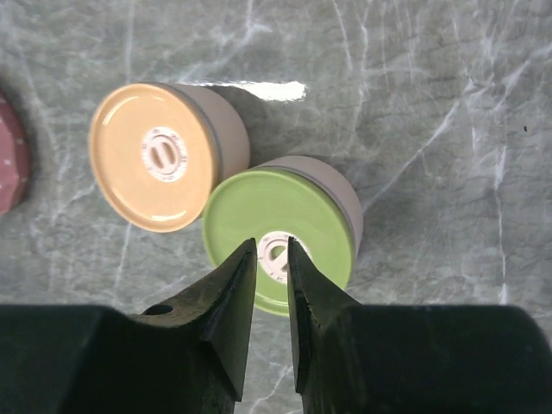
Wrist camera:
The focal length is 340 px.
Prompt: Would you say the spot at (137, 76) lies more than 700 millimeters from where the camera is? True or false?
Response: False.

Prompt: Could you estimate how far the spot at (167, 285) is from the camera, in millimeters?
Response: ~391 millimeters.

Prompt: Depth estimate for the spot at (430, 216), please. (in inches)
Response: ~10.7 inches.

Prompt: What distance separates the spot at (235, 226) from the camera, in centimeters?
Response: ~25.0 centimeters.

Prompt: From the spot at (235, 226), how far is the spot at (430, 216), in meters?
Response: ~0.155 meters.

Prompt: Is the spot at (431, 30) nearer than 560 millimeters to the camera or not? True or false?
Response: True.

